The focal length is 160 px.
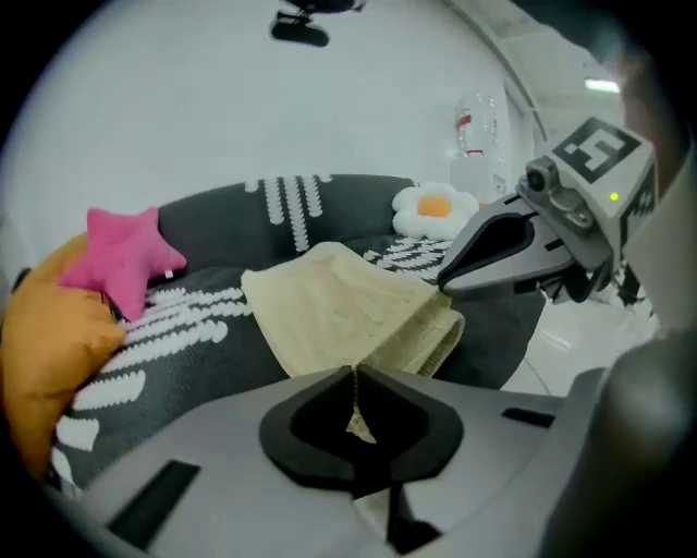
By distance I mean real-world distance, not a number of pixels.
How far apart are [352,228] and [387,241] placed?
0.146 m

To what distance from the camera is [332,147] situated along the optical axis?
560 millimetres

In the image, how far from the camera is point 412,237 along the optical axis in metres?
0.580

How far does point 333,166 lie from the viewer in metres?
0.592

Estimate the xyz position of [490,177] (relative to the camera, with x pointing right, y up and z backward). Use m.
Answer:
(0.779, 0.575, -0.661)

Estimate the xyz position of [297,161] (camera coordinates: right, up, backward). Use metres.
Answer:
(-0.204, 0.448, -0.528)

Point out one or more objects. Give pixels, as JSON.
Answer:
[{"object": "clear bottle", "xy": [479, 147]}, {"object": "reddish label", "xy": [467, 117]}]

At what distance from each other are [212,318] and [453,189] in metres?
0.855

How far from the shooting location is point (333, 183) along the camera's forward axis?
562 mm

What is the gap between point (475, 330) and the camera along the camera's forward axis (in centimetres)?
17.9

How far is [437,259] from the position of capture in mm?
368

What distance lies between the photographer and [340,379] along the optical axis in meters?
0.088

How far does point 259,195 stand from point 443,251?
602mm

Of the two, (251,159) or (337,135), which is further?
(337,135)

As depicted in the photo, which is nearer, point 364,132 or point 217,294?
point 217,294

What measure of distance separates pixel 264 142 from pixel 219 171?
0.191 metres

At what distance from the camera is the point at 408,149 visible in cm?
69.8
